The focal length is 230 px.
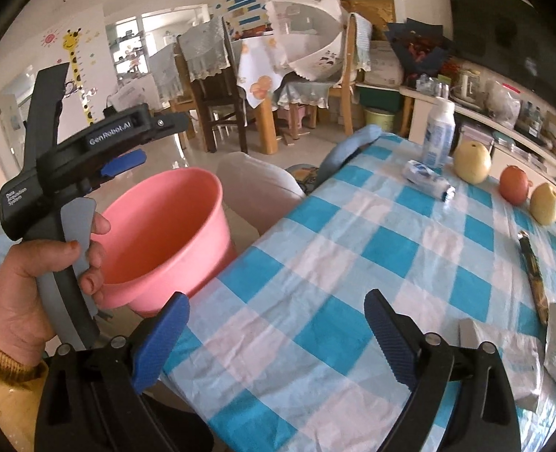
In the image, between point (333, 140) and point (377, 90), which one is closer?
point (377, 90)

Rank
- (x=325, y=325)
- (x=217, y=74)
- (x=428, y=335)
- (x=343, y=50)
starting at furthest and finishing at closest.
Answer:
1. (x=217, y=74)
2. (x=343, y=50)
3. (x=325, y=325)
4. (x=428, y=335)

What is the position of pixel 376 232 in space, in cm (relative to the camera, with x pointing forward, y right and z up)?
(24.8, 11.5, -0.8)

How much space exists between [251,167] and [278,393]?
0.326 meters

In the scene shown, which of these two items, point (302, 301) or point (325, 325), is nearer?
point (325, 325)

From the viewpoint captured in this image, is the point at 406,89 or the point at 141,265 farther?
the point at 406,89

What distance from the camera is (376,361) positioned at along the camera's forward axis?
147 mm

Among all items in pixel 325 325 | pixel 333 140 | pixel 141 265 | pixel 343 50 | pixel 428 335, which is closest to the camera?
pixel 428 335

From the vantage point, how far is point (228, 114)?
1.445 m

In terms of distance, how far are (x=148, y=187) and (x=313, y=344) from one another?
0.320 m

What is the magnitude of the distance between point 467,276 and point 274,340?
220mm

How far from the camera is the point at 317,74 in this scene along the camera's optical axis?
111.3cm

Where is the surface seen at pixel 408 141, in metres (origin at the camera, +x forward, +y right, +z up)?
(0.433, 0.299, 0.196)

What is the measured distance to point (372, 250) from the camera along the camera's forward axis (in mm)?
230

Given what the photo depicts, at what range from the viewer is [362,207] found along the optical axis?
283 mm

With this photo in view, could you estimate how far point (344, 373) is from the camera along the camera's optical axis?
0.145m

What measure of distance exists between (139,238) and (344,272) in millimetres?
320

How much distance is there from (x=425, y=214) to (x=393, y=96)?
4.187ft

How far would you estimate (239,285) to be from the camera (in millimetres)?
218

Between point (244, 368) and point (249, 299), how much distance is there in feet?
0.220

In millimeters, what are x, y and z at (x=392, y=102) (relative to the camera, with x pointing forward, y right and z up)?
(1145, 722, 786)

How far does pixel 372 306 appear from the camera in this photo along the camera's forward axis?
3.88 inches

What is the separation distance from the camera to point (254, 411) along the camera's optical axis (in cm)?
12.9
